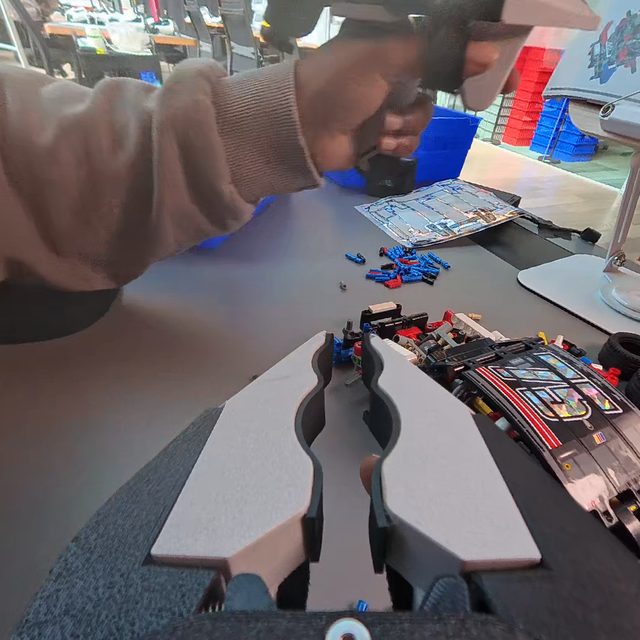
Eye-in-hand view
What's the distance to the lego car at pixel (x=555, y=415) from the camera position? Around 6.8in.
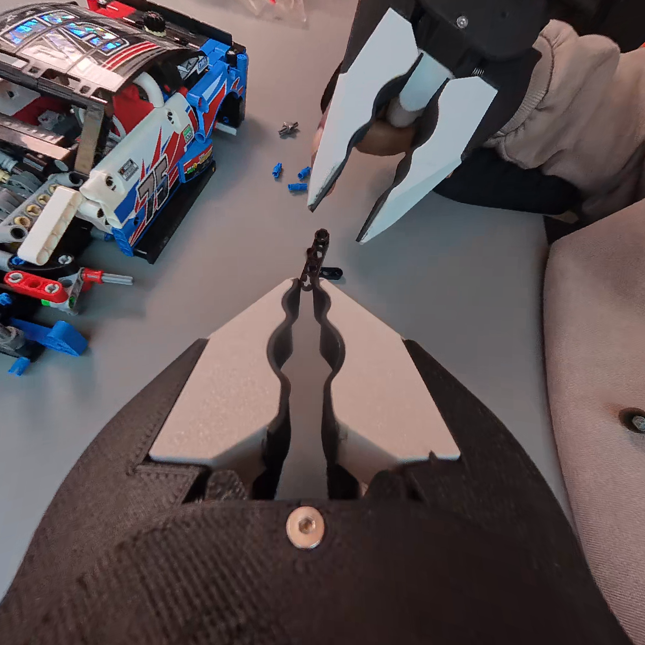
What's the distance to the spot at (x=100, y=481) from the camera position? Around 2.3in.
